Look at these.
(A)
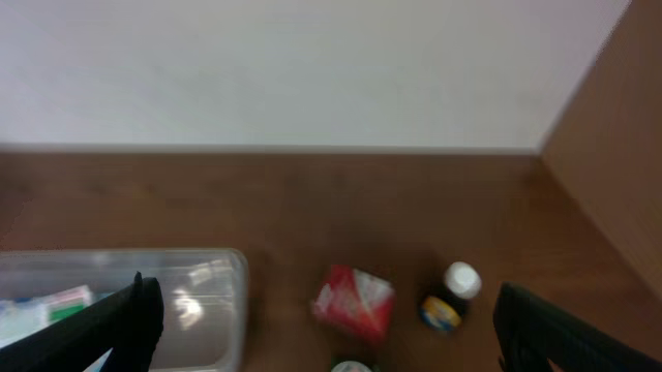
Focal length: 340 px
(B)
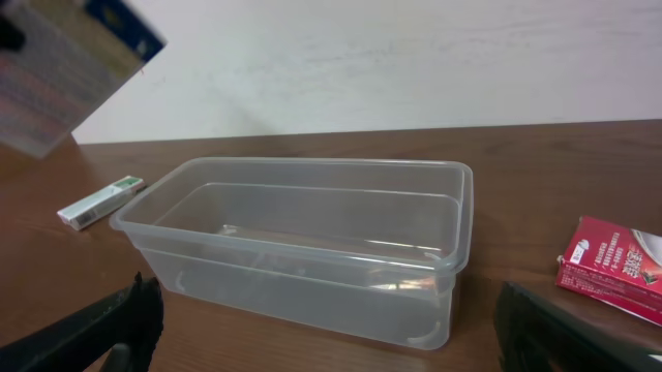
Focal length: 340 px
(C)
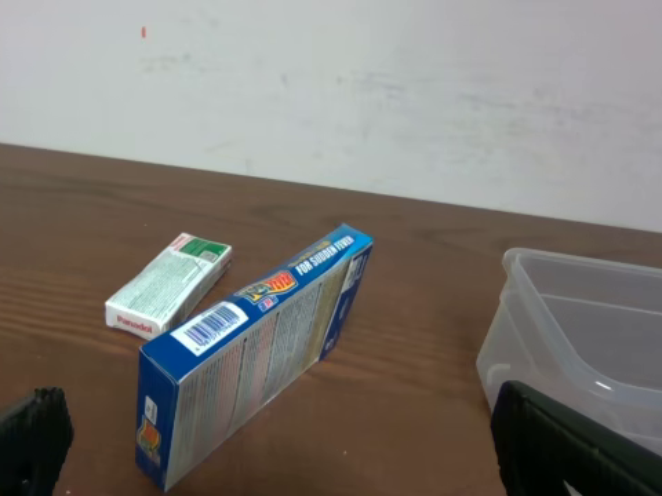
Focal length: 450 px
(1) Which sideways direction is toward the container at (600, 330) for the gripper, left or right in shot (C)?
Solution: Right
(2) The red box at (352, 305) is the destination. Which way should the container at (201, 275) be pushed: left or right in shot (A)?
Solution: Right
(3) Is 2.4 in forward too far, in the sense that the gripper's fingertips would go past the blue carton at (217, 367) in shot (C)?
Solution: No
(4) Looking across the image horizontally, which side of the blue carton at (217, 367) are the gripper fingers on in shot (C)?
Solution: Right
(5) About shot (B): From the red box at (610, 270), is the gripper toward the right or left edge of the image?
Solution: Left
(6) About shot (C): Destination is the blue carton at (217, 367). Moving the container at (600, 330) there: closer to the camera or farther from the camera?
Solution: Closer
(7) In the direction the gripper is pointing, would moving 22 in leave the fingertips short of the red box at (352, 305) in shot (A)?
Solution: No
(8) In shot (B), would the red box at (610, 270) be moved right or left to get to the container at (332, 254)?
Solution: Left
